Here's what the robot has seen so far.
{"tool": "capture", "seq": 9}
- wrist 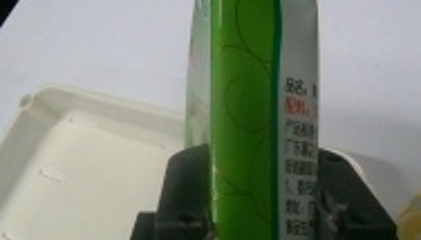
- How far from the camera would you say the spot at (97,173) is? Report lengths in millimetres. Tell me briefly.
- I'd say 410 millimetres.
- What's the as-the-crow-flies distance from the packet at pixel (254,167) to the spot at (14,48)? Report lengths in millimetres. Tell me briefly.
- That's roughly 549 millimetres.
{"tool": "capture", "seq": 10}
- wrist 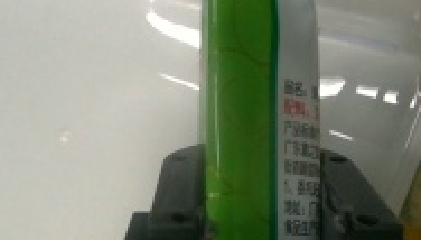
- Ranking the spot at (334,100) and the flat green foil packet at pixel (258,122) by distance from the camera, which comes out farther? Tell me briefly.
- The spot at (334,100), by depth.
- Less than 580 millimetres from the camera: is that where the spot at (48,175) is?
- yes
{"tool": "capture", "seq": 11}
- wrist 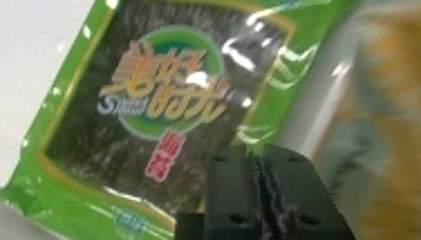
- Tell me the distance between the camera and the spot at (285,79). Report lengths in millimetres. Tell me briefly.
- I'd say 196 millimetres.
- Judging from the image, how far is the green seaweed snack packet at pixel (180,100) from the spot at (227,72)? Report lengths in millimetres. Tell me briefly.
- Close to 23 millimetres.
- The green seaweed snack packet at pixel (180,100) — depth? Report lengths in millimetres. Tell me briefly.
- The depth is 211 millimetres.
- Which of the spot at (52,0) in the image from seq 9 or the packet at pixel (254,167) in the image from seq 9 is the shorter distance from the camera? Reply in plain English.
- Looks like the packet at pixel (254,167) in the image from seq 9.
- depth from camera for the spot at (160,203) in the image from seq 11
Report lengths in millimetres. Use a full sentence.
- The camera is 199 millimetres from the spot at (160,203) in the image from seq 11.
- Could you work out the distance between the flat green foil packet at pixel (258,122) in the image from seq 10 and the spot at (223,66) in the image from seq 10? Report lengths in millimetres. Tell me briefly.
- Straight line: 11 millimetres.
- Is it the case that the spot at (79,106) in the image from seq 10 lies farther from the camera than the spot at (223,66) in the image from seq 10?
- yes
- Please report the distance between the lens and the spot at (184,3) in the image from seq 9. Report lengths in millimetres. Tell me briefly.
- It's 477 millimetres away.
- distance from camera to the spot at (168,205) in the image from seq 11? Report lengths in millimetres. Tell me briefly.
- About 197 millimetres.
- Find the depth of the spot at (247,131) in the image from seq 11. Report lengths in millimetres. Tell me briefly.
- Depth: 196 millimetres.
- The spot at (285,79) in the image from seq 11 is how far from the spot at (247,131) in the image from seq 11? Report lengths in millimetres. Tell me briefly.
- Around 25 millimetres.
